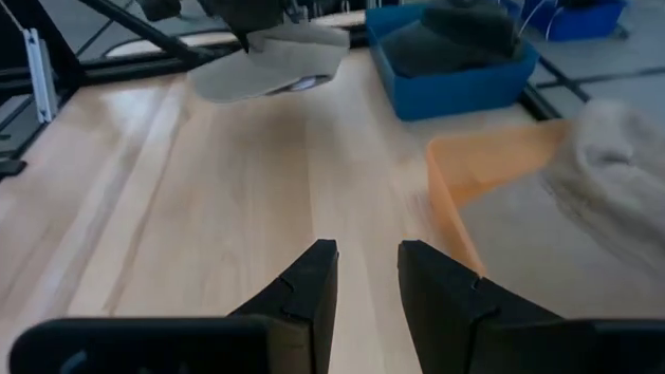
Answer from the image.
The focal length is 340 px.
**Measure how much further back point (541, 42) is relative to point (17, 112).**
176.7 cm

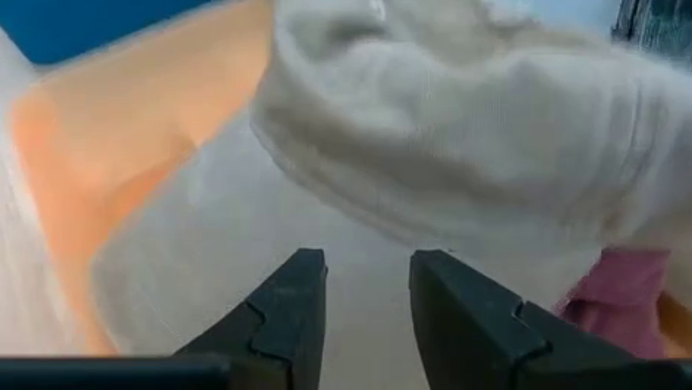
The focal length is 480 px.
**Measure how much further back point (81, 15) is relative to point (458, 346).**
21.4 cm

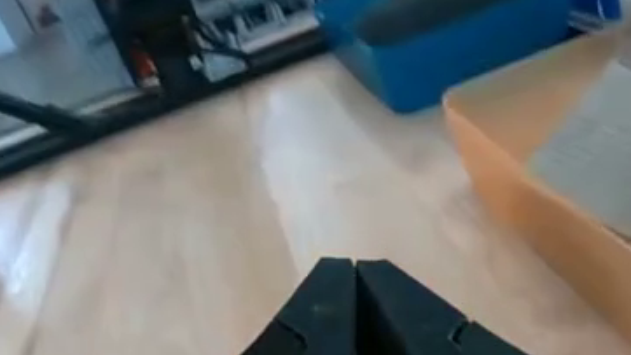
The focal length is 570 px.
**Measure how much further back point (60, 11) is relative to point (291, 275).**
225.3 cm

